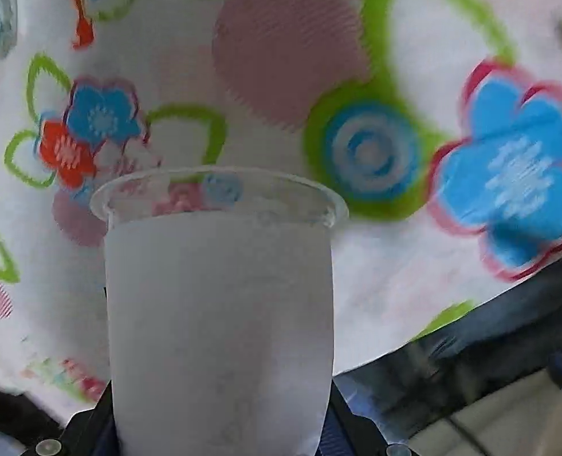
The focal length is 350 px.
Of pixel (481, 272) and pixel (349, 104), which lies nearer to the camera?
Pixel (349, 104)
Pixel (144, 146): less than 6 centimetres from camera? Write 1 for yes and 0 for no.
0
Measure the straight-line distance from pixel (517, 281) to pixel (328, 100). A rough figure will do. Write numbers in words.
Twelve centimetres
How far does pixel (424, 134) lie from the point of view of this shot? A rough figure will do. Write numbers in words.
Twelve centimetres
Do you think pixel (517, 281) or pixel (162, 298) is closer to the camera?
Pixel (162, 298)
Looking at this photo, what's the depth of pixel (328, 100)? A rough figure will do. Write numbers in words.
Thirteen centimetres
